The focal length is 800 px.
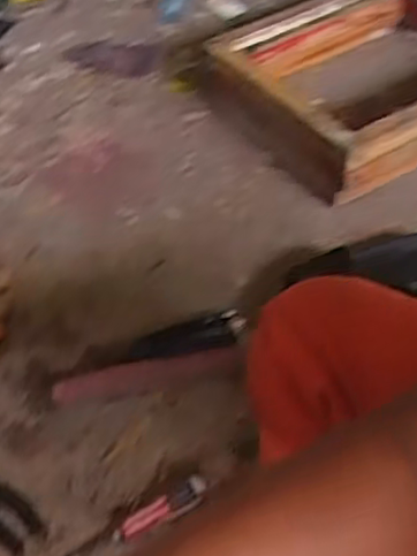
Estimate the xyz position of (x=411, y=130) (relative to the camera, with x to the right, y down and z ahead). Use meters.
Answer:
(0.275, -0.199, 1.085)

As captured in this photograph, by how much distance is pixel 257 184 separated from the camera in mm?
1154

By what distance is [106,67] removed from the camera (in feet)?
4.520

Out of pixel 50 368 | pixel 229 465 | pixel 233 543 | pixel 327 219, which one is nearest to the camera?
pixel 233 543

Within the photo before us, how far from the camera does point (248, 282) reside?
3.422ft

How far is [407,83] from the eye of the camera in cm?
123.8

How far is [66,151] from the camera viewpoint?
4.031 ft

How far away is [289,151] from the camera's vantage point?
1179 mm

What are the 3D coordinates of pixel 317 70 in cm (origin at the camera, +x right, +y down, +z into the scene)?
(17.4, -33.1, 128.9)

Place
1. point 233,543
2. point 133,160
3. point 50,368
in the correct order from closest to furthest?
point 233,543 → point 50,368 → point 133,160

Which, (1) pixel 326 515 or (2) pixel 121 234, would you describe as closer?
(1) pixel 326 515

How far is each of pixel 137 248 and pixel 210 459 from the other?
346 millimetres

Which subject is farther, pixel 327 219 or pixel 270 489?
pixel 327 219

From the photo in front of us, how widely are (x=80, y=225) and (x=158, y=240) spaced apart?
0.119 meters

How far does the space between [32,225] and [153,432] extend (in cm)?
38.6

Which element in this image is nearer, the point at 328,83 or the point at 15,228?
the point at 15,228

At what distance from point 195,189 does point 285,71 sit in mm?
259

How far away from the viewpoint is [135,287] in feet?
3.482

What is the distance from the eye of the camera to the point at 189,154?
3.988 feet

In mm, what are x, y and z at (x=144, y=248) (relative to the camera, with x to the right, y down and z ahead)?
(-88, -41, 1102)

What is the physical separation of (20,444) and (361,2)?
85.9cm

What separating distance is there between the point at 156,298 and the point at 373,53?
23.25 inches

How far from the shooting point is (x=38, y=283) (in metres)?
1.056
